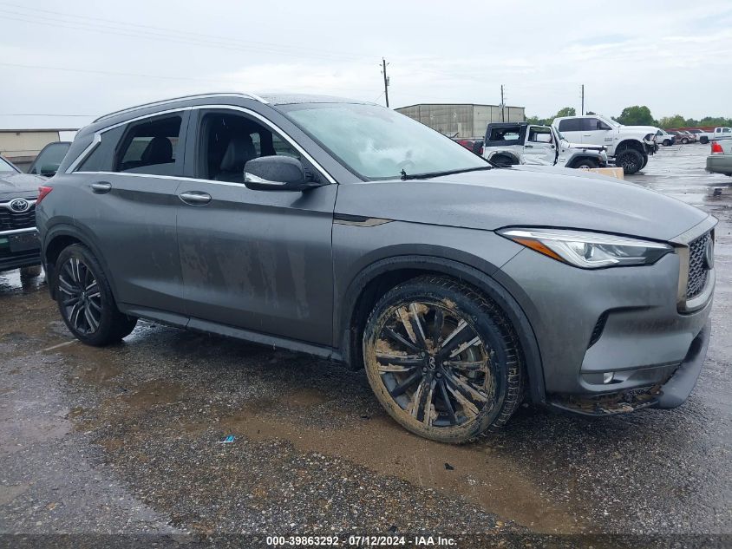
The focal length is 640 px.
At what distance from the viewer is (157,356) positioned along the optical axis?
4604 millimetres

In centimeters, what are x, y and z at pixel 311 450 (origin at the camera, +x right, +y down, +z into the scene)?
(-26, 86, 310)

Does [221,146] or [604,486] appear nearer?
[604,486]

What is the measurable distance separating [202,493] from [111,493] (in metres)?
0.41

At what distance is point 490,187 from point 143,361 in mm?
2852

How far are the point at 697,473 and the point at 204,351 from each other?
326 cm

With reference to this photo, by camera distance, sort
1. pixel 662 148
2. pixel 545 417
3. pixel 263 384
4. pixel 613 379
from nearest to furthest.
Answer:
pixel 613 379, pixel 545 417, pixel 263 384, pixel 662 148

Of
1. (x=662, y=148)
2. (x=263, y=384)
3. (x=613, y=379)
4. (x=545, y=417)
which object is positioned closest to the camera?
(x=613, y=379)

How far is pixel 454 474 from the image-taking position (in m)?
2.83

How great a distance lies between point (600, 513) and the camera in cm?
251

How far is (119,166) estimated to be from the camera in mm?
4413

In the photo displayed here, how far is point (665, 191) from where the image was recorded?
1473 centimetres

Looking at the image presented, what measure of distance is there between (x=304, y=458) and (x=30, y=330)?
139 inches

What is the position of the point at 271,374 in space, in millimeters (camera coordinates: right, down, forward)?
(-614, 651, 4144)

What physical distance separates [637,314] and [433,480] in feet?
3.66

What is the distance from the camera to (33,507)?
269 cm

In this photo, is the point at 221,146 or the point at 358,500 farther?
the point at 221,146

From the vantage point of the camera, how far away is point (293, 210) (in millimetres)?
3363

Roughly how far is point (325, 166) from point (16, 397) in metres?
2.45

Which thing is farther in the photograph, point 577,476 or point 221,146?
point 221,146

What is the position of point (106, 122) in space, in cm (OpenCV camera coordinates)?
(-189, -110, 461)

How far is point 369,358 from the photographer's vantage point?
10.5 ft

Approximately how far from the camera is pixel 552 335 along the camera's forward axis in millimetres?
2633
